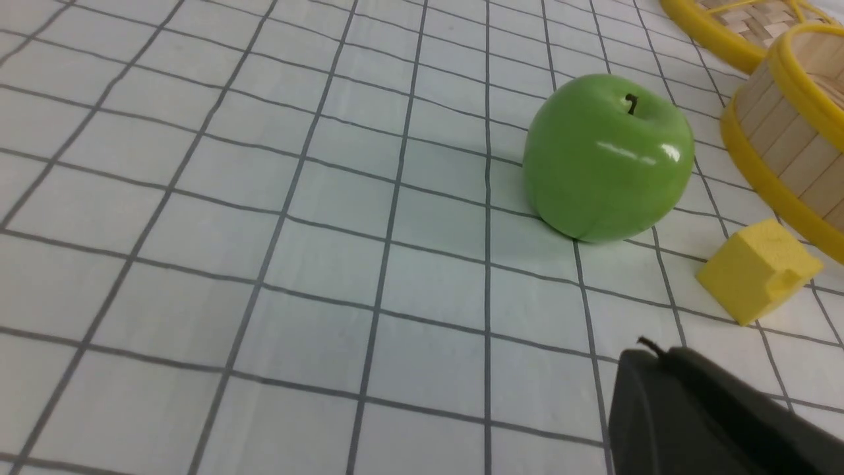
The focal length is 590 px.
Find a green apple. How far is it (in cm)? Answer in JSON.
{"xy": [610, 140], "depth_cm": 26.3}
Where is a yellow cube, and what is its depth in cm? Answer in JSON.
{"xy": [760, 268], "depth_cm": 28.6}
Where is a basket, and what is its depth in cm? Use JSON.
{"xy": [783, 113], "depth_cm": 37.3}
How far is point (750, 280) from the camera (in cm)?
29.1
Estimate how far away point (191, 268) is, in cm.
23.6
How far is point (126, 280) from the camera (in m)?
0.23
